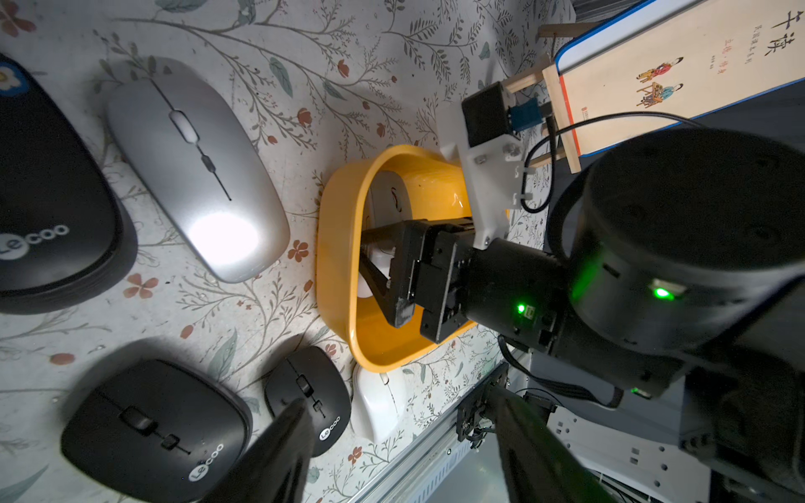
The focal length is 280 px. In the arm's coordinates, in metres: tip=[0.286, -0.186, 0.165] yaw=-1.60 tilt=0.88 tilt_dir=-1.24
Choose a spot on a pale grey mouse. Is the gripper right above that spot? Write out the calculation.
Pale grey mouse: pixel (177, 130)
Spot straight below the gripper: (237, 302)
Offset right in the picture ≈ -0.026 m
Offset up in the picture ≈ 0.097 m
Picture right, in the arm's axes = (cos(yaw), sin(yaw)) = (cos(-1.60), sin(-1.60)) = (-0.029, -1.000)
Picture up, in the arm's axes = (-sin(yaw), cos(yaw)) = (1.000, -0.029)
Move = offset right · picture right + offset up · picture up = -0.026 · (-0.029, -1.000) + 0.097 · (1.000, -0.029) = (0.098, 0.023) m
Target = tip + move = (0.286, -0.186) + (0.098, 0.023) = (0.384, -0.163) m
Distance to move = √(0.098² + 0.023²) = 0.101 m
Lined up (within 0.02 m)? 0.101 ≥ 0.02, so no
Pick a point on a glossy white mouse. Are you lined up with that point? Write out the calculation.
Glossy white mouse: pixel (381, 397)
Spot straight below the gripper: (237, 302)
Offset right in the picture ≈ 0.109 m
Offset up in the picture ≈ -0.117 m
Picture right, in the arm's axes = (cos(yaw), sin(yaw)) = (cos(-1.60), sin(-1.60)) = (-0.029, -1.000)
Picture up, in the arm's axes = (-sin(yaw), cos(yaw)) = (1.000, -0.029)
Move = offset right · picture right + offset up · picture up = 0.109 · (-0.029, -1.000) + (-0.117) · (1.000, -0.029) = (-0.120, -0.106) m
Target = tip + move = (0.286, -0.186) + (-0.120, -0.106) = (0.166, -0.292) m
Distance to move = √((-0.120)² + (-0.106)²) = 0.160 m
Lined up (within 0.02 m)? 0.160 ≥ 0.02, so no
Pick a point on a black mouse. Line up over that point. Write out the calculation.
Black mouse: pixel (306, 376)
Spot straight below the gripper: (237, 302)
Offset right in the picture ≈ 0.036 m
Offset up in the picture ≈ -0.062 m
Picture right, in the arm's axes = (cos(yaw), sin(yaw)) = (cos(-1.60), sin(-1.60)) = (-0.029, -1.000)
Picture up, in the arm's axes = (-sin(yaw), cos(yaw)) = (1.000, -0.029)
Move = offset right · picture right + offset up · picture up = 0.036 · (-0.029, -1.000) + (-0.062) · (1.000, -0.029) = (-0.063, -0.034) m
Target = tip + move = (0.286, -0.186) + (-0.063, -0.034) = (0.223, -0.220) m
Distance to move = √((-0.063)² + (-0.034)²) = 0.072 m
Lined up before the move (within 0.02 m)? 0.072 ≥ 0.02, so no
